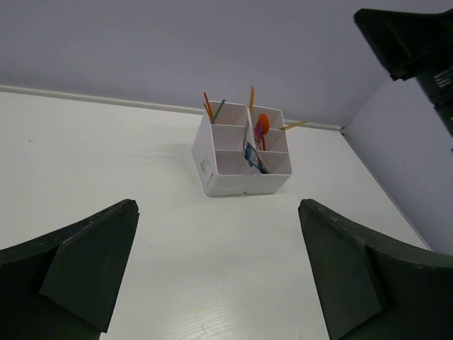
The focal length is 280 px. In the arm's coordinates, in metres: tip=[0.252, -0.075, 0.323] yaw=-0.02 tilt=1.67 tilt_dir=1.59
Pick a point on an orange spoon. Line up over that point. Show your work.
Orange spoon: at (265, 128)
Spot straight below the gripper: below the image
Gap right in the image ≈ 0.149 m
Gap up in the image ≈ 0.363 m
Image right, in the arm's axes = (cos(yaw), sin(yaw)) = (cos(-0.02), sin(-0.02)) = (1.000, -0.020)
Image up, in the arm's axes = (-sin(yaw), cos(yaw)) = (0.020, 1.000)
Move = gap right * image right + gap up * image up = 0.149 * (1.000, -0.020) + 0.363 * (0.020, 1.000) = (0.156, 0.360) m
Goal = tip + move = (0.252, -0.075) + (0.156, 0.360) = (0.408, 0.285) m
Length of the move = sqrt(0.156^2 + 0.360^2) = 0.392 m
Lined up to begin with (within 0.02 m)? 0.392 >= 0.02, so no
